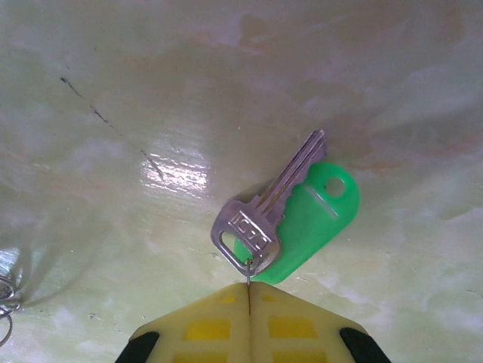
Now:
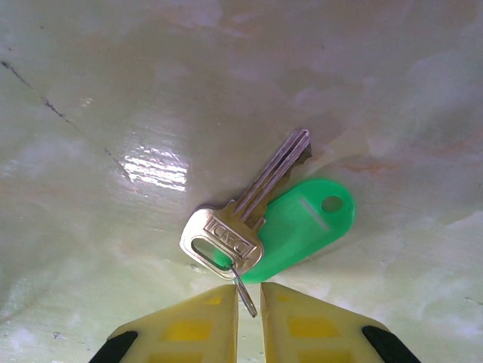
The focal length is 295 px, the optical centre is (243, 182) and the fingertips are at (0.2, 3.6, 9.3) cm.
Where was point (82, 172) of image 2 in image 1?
[121, 170]
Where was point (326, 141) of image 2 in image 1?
[334, 142]
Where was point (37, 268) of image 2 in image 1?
[79, 254]
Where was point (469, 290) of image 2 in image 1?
[471, 282]
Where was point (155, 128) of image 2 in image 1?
[184, 132]
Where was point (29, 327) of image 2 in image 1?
[69, 307]
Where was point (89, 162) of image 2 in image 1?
[127, 161]
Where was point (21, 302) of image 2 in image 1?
[64, 284]
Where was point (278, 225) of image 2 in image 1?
[293, 218]
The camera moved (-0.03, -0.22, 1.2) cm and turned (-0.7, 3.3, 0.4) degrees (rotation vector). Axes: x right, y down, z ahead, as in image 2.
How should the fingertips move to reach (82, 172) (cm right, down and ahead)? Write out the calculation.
Same point in image 1: (121, 170)
Lens distortion: small
Without the rotation = (121, 170) rotated by (0.7, -3.3, -0.4) degrees = (100, 167)
Parallax in x = 100 - 82 = 18 px
Pixels from centre = 100 - 243 = -143 px
Depth = (focal length * move right - pixels from centre * move ahead) / parallax = (295 * (-0.03) - (-143) * 1.2) / 18 = (-8.85 - (-171.6)) / 18 = 162.75 / 18 = 9.0 cm
Right of the camera = (x - centre x) * depth / focal length = (82 - 243) * 9.0 / 295 = -4.9 cm
Down from the camera = (y - centre y) * depth / focal length = (172 - 182) * 9.0 / 295 = -0.3 cm
Offset = (right, down, depth) - fingertips = (-4.9, -0.3, 9.0) - (0.2, 3.6, 9.3) = (-5.1, -3.9, -0.3) cm
Would closing now pinch that exact spot? no
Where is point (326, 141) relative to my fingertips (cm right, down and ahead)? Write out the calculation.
Same point in image 1: (334, 142)
Lens distortion: small, but the shift is too small to rely on once the turn is undone
Estimated depth ≈ 8.0 cm
Right of the camera = (x - centre x) * depth / focal length = (326 - 243) * 8.0 / 295 = 2.3 cm
Down from the camera = (y - centre y) * depth / focal length = (141 - 182) * 8.0 / 295 = -1.1 cm
Offset = (right, down, depth) - fingertips = (2.3, -1.1, 8.0) - (0.2, 3.6, 9.3) = (2.1, -4.7, -1.3) cm
Would closing now pinch that exact spot? no
